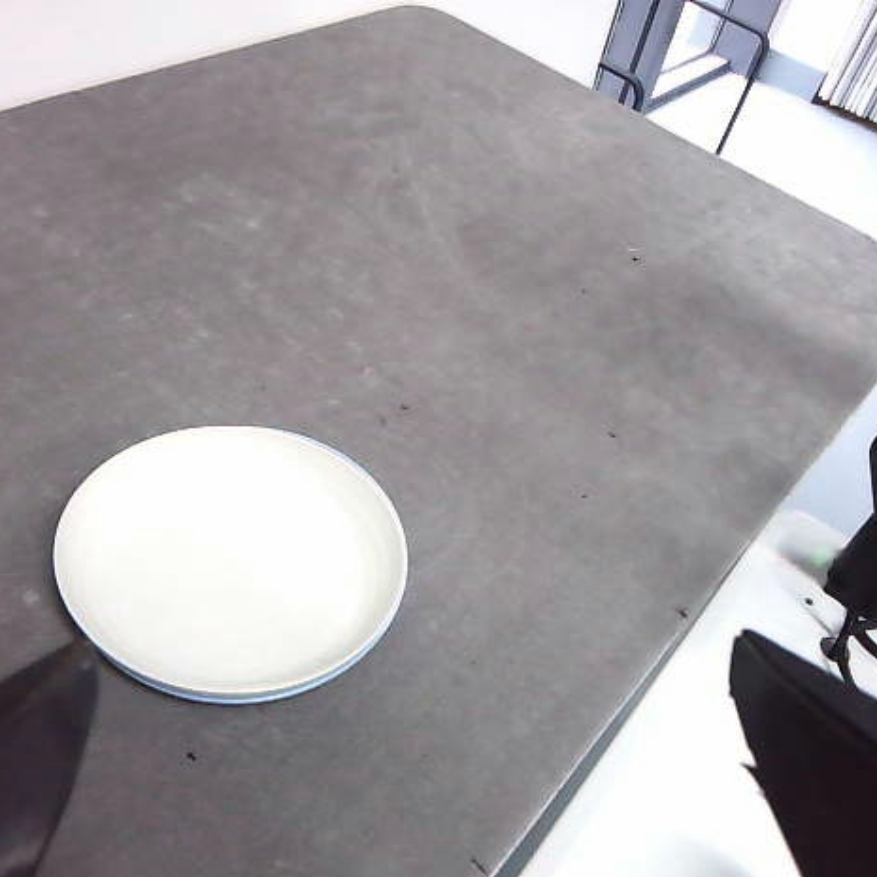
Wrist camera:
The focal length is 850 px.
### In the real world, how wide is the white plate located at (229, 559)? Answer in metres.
0.210 metres

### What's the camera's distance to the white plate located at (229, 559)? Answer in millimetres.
535 millimetres

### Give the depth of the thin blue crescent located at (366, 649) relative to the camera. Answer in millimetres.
506 millimetres

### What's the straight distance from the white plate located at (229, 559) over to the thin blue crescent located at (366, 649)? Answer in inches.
4.1 inches

